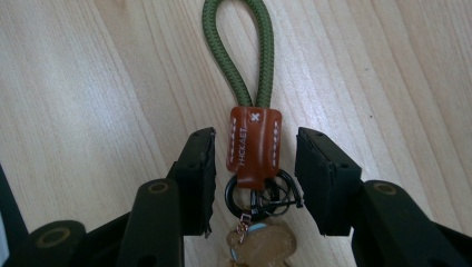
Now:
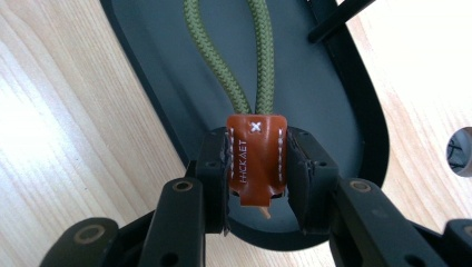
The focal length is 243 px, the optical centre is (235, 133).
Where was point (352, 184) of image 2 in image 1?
on the gripper
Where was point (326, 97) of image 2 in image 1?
out of view
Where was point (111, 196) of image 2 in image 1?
[407, 135]
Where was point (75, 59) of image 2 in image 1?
out of view
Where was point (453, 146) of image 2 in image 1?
out of view
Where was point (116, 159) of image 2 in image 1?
[425, 78]
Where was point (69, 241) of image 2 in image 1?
on the gripper
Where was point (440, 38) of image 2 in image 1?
out of view
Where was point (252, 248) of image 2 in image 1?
out of view
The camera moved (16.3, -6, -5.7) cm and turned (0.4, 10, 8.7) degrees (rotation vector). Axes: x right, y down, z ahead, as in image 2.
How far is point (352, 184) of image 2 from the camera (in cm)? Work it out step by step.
In image 1: it moves with the camera, so can't triangulate
Depth ≈ 7.1 cm
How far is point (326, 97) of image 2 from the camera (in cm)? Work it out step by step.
In image 1: out of view, so can't triangulate
Depth ≈ 21.0 cm
